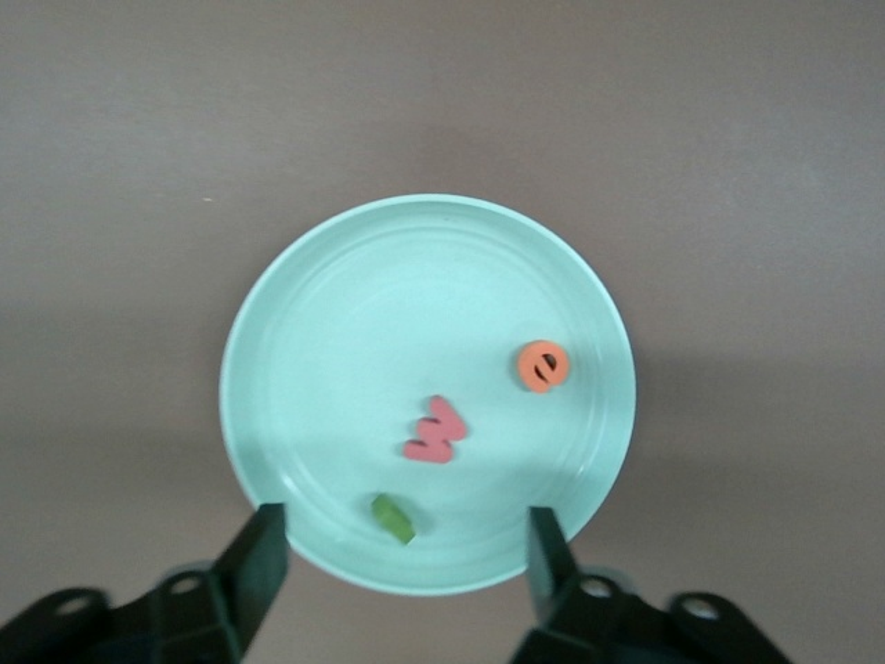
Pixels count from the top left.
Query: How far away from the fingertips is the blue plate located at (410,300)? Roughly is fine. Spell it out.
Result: Thirteen centimetres
